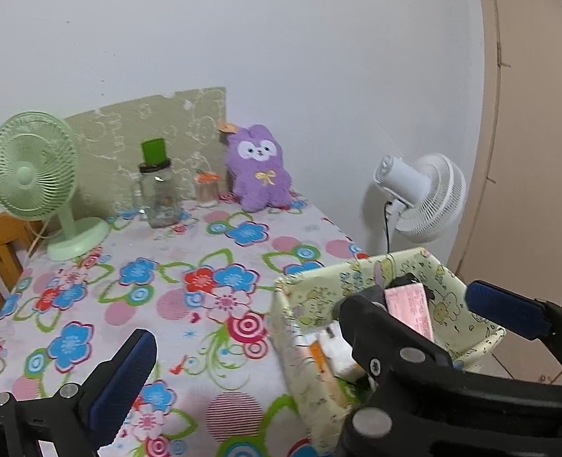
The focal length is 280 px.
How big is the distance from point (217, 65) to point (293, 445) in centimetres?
73.7

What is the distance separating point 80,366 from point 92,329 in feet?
0.219

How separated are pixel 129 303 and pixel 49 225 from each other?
48.4 cm

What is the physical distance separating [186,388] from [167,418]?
43 millimetres

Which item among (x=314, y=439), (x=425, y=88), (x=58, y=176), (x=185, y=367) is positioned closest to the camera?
(x=314, y=439)

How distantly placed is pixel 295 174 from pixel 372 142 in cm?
28.7

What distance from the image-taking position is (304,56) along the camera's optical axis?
64.9 centimetres

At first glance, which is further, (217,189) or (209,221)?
(217,189)

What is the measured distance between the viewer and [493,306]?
113 millimetres

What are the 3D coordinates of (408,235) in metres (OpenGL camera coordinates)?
(0.383, -0.017, -0.774)

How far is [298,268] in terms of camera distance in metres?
0.444

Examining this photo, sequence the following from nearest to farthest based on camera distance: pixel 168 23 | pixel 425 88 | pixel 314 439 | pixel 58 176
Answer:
pixel 314 439 → pixel 58 176 → pixel 168 23 → pixel 425 88

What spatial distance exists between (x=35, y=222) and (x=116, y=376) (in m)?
0.762

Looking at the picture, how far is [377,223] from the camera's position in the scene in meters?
1.004

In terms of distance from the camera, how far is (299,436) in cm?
20.8

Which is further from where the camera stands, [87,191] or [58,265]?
[87,191]

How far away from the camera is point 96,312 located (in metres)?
0.343

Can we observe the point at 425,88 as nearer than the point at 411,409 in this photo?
No

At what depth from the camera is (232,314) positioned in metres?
0.354

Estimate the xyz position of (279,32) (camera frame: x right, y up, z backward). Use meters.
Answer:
(0.003, 0.513, -0.597)

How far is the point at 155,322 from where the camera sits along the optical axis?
0.337 metres

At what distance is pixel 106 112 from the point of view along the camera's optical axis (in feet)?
1.757

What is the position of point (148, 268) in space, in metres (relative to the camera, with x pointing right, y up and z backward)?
(-0.232, -0.066, -0.445)
